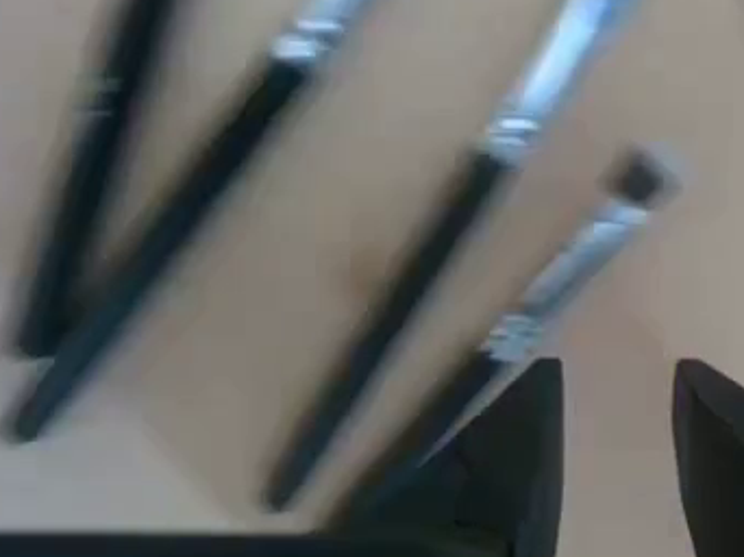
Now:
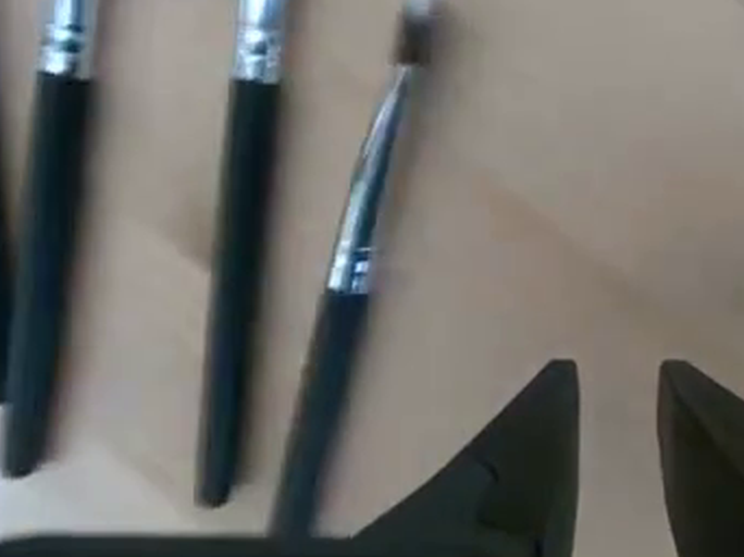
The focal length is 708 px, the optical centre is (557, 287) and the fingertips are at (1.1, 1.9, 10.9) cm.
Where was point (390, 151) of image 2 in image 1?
[604, 261]
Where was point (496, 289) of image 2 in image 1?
[616, 390]
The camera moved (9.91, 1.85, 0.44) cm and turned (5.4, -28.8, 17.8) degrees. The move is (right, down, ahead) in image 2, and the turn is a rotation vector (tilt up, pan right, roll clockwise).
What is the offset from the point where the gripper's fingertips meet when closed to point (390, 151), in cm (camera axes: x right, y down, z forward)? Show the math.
Match in image 1: (604, 261)
Lens distortion: small
Corrected for the turn = (604, 261) rotated by (-5.4, 28.8, -17.8) degrees = (1001, 251)
Disparity in x = 1001 - 390 = 611 px
Pixels from centre = 1001 - 557 = 444 px
Depth = (focal length * move right - pixels from centre * move ahead) / disparity = (708 * 9.91 - 444 * 0.44) / 611 = (7016.28 - 195.36) / 611 = 6820.92 / 611 = 11.2 cm
Right of the camera = (x - centre x) * depth / focal length = (390 - 557) * 11.2 / 708 = -2.6 cm
Down from the camera = (y - centre y) * depth / focal length = (151 - 287) * 11.2 / 708 = -2.2 cm
From the fingertips = (right, down, depth) - fingertips = (-2.6, -2.2, 11.2) - (1.1, 1.9, 10.9) = (-3.7, -4.1, 0.3) cm
If I closed now, would that point be between the fingertips? no
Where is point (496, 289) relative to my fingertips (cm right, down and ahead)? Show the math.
Match in image 1: (616, 390)
Lens distortion: small
Corrected for the turn = (616, 390) rotated by (-5.4, 28.8, -17.8) degrees = (1077, 396)
Disparity in x = 1077 - 496 = 581 px
Pixels from centre = 1077 - 557 = 520 px
Depth = (focal length * move right - pixels from centre * move ahead) / disparity = (708 * 9.91 - 520 * 0.44) / 581 = (7016.28 - 228.8) / 581 = 6787.48 / 581 = 11.7 cm
Right of the camera = (x - centre x) * depth / focal length = (496 - 557) * 11.7 / 708 = -1.0 cm
Down from the camera = (y - centre y) * depth / focal length = (289 - 287) * 11.7 / 708 = 0.0 cm
From the fingertips = (right, down, depth) - fingertips = (-1.0, 0.0, 11.7) - (1.1, 1.9, 10.9) = (-2.1, -1.9, 0.8) cm
If I closed now, would that point be between the fingertips? maybe
